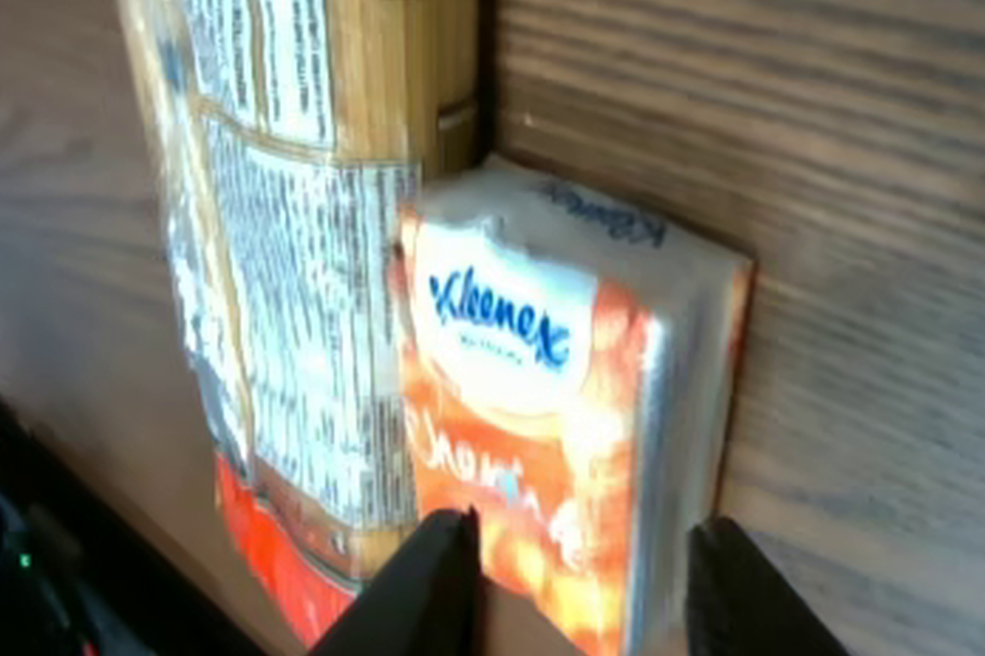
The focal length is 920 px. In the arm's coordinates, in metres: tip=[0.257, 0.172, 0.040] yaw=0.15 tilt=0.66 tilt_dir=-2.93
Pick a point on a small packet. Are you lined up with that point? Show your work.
Small packet: pixel (575, 306)
Spot straight below the gripper: (812, 337)
Gap right in the image ~ -0.024 m
Gap up in the image ~ 0.008 m
Image right, in the arm's axes = (cos(yaw), sin(yaw)) = (cos(0.15), sin(0.15)) = (0.989, 0.149)
Image up, in the arm's axes = (-sin(yaw), cos(yaw)) = (-0.149, 0.989)
Move = gap right * image right + gap up * image up = -0.024 * (0.989, 0.149) + 0.008 * (-0.149, 0.989) = (-0.025, 0.004) m
New position = tip + move = (0.257, 0.172) + (-0.025, 0.004) = (0.232, 0.176) m
Length of the move = sqrt((-0.025)**2 + 0.004**2) = 0.025 m
Lined up (within 0.02 m)? 0.025 >= 0.02, so no
